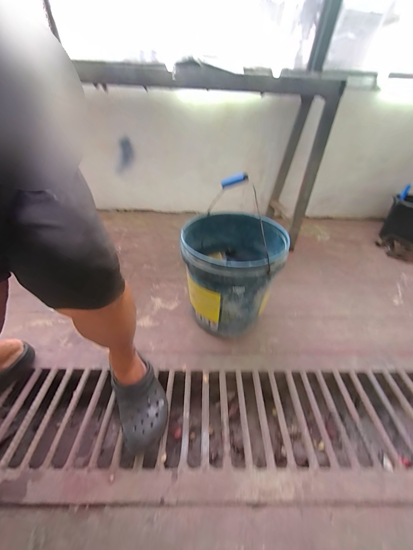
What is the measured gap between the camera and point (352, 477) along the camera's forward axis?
46.9 cm

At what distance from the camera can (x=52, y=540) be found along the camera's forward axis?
397mm

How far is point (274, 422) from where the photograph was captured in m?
0.660

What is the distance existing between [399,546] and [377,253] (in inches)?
47.42

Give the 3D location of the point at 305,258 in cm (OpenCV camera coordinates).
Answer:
(53.7, -8.9, 117.6)

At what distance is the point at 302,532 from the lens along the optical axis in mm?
413

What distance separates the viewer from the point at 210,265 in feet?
1.726

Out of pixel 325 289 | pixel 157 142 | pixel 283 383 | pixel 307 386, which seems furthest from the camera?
pixel 157 142

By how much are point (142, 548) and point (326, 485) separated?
0.377 m

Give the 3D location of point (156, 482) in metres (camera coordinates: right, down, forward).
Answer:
(-0.105, 0.436, 0.457)

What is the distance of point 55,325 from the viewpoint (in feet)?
2.523

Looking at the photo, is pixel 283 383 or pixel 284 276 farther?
pixel 284 276

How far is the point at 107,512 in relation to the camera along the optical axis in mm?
426

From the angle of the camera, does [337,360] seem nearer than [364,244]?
Yes

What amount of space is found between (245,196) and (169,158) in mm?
551

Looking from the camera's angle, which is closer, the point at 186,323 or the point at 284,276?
the point at 186,323

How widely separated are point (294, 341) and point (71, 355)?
70.8 centimetres

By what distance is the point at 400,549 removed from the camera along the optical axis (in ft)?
1.330

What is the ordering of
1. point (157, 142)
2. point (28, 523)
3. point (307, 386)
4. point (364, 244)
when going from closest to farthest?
point (28, 523) < point (307, 386) < point (157, 142) < point (364, 244)

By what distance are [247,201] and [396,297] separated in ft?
3.244

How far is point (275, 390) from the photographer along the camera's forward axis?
0.622 m

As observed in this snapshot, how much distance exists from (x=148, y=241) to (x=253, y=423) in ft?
3.149

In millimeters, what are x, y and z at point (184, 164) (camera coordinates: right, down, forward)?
(-119, -603, 1189)
